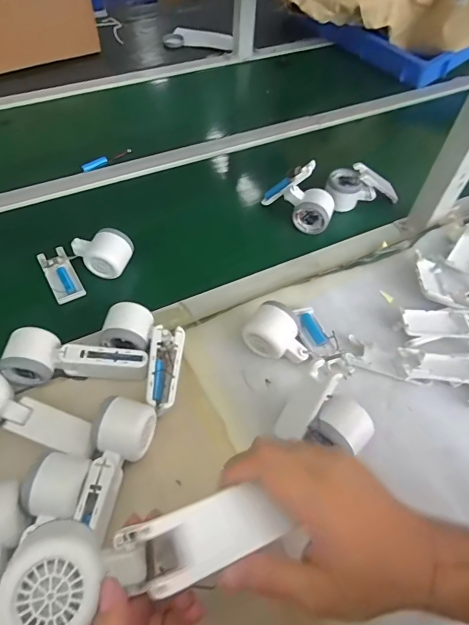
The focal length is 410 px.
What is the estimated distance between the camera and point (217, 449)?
0.47m

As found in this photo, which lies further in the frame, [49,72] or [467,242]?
[49,72]

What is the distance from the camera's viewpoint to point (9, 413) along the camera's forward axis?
45.3 centimetres

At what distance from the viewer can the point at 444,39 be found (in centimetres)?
93.3

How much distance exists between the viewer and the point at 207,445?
1.562 ft

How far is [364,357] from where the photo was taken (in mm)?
536

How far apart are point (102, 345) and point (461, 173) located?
561 mm

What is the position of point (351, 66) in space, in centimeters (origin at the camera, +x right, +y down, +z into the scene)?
(30.6, -64.6, 104.8)

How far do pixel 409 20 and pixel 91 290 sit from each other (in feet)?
3.19

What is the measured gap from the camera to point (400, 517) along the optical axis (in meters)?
0.28

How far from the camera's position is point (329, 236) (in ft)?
2.51

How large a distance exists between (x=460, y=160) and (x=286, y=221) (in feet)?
0.90

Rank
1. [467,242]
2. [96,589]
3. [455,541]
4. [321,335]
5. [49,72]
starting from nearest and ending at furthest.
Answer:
[96,589], [455,541], [321,335], [467,242], [49,72]

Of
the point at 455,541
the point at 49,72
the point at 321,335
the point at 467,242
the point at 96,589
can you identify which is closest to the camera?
the point at 96,589

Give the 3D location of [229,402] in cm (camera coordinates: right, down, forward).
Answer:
(-0.7, 10.7, 50.7)

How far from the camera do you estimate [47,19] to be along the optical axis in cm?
89.5

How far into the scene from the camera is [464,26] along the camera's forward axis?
2.914 ft

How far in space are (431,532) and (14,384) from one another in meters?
0.45

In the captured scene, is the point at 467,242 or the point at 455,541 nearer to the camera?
the point at 455,541

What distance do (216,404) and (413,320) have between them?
0.28 metres

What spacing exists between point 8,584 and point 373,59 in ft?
3.92

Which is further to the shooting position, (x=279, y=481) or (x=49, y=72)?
(x=49, y=72)

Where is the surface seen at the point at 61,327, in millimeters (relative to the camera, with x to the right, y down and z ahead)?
(-232, 19, 543)
